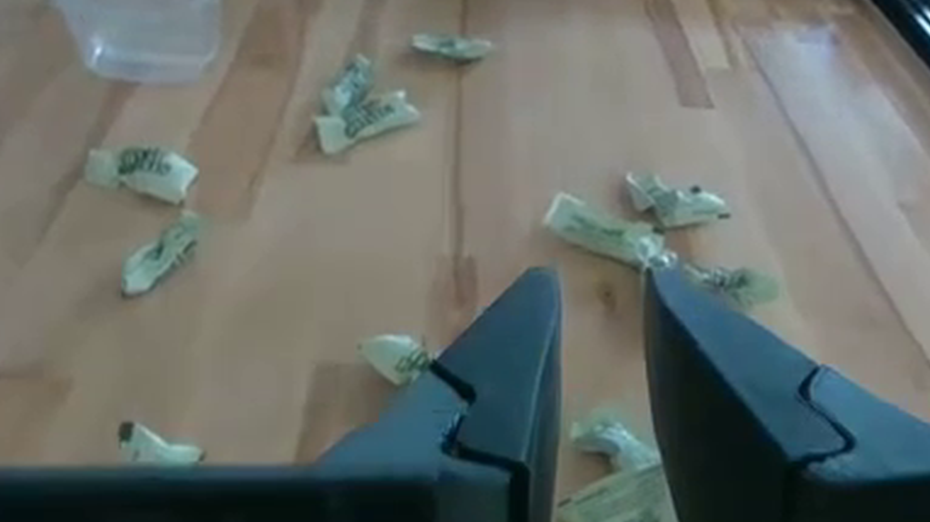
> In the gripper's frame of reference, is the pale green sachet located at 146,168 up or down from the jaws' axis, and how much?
7.6 centimetres down
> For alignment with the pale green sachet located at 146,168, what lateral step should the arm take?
20.5 centimetres to the left
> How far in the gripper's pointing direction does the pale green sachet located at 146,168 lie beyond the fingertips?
26.5 centimetres
